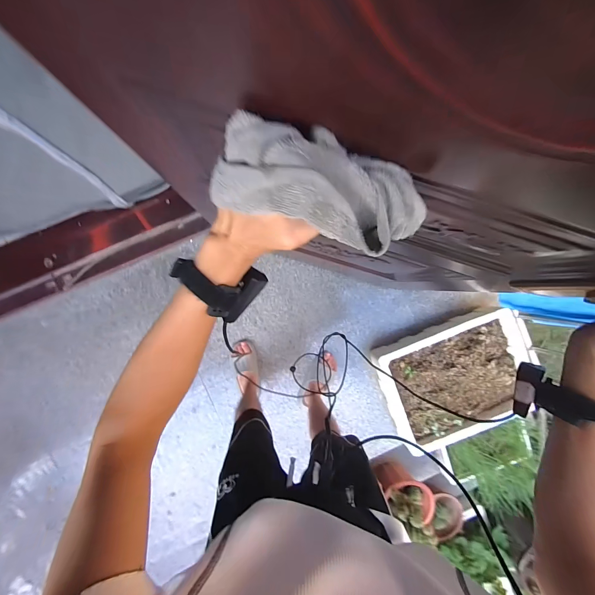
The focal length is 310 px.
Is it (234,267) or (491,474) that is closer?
(234,267)

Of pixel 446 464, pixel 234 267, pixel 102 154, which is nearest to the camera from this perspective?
pixel 234 267

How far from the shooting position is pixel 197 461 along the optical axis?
130.5 centimetres

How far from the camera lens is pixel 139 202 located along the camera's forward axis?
1.21m

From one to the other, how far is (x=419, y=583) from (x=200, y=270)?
14.04 inches

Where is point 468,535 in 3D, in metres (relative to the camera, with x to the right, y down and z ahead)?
(0.880, 1.224, 1.571)

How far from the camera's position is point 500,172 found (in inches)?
19.59

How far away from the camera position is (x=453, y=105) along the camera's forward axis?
16.7cm

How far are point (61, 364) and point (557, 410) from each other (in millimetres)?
1557

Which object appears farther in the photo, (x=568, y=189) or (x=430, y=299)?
(x=430, y=299)

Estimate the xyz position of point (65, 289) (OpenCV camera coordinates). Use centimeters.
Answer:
(-92.6, -3.2, 122.2)

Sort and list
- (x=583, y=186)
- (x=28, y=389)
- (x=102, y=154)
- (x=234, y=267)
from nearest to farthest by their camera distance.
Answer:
1. (x=234, y=267)
2. (x=583, y=186)
3. (x=102, y=154)
4. (x=28, y=389)

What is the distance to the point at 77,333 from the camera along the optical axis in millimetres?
1259

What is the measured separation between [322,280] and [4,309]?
1267 millimetres

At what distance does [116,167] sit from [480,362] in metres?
1.56

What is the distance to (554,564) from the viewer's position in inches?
12.32

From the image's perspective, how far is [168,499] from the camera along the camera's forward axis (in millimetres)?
1280

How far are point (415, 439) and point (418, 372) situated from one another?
27.7 cm

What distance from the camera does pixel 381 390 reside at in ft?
4.43

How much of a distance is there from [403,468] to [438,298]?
0.94 metres

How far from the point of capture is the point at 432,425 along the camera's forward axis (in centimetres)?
125.9

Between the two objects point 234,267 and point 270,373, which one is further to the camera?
point 270,373

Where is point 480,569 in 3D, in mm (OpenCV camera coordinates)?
(898, 1336, 1501)
